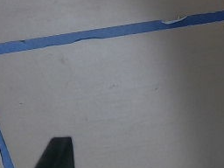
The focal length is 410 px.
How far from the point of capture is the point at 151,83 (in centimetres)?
38.9

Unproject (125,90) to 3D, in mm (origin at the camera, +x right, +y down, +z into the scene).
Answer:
(13, 6, 394)

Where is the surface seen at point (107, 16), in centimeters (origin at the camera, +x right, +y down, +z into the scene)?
(-0.4, -6.0, 36.0)

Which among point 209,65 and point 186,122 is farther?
point 186,122

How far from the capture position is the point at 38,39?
37.5 cm

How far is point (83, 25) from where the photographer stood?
0.366 m

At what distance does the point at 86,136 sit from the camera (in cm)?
42.2

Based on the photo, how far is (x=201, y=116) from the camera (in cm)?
40.3

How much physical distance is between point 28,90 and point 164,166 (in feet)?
0.521

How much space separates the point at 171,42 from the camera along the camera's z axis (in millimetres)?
368

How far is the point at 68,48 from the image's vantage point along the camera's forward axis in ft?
1.239

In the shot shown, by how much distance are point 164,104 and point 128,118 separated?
3.8 cm

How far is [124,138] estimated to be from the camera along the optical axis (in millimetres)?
420

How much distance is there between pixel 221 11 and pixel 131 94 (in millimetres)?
116

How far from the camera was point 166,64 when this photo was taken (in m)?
0.378

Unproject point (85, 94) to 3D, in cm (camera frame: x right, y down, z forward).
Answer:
(-2.5, 1.0, 39.9)

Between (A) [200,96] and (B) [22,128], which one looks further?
(B) [22,128]

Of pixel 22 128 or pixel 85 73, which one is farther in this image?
pixel 22 128

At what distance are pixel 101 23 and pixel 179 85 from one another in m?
0.094

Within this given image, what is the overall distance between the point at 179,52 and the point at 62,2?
113 millimetres

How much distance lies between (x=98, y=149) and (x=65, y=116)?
50 mm
